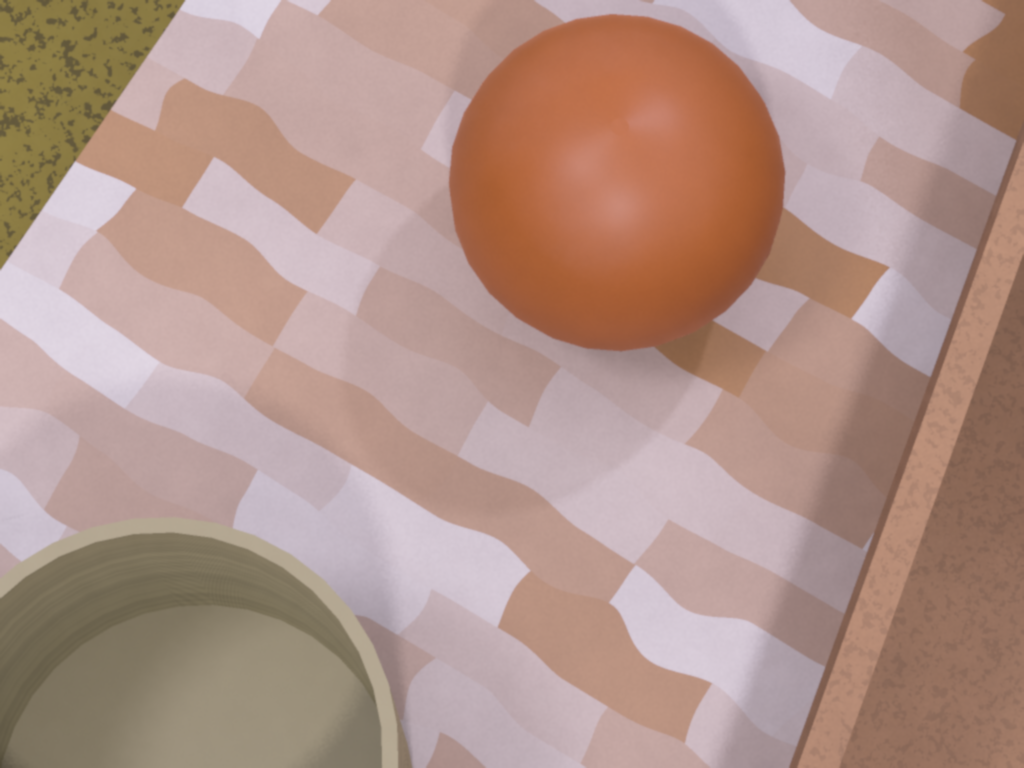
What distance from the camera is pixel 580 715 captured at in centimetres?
67.0

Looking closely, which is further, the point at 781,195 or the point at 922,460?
the point at 781,195

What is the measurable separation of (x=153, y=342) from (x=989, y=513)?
187 millimetres

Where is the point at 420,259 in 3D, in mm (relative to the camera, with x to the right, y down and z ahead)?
(-20, -28, 697)

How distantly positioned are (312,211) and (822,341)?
0.117 meters

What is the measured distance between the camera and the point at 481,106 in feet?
2.126

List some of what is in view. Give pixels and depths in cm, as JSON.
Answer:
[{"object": "ball", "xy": [617, 182], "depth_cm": 62.8}]

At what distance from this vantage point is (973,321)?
24.14 inches

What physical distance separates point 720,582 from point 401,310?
93 mm

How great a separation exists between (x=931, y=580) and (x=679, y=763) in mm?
67

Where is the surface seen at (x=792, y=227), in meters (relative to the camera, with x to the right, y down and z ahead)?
(0.062, -0.035, 0.697)

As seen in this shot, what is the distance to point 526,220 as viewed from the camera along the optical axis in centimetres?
63.5

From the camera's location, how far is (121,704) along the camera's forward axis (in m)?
0.668

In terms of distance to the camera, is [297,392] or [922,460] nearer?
[922,460]

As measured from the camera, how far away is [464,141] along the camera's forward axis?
2.134 feet

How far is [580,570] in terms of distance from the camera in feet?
2.224

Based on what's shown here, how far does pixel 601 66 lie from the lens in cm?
63.5
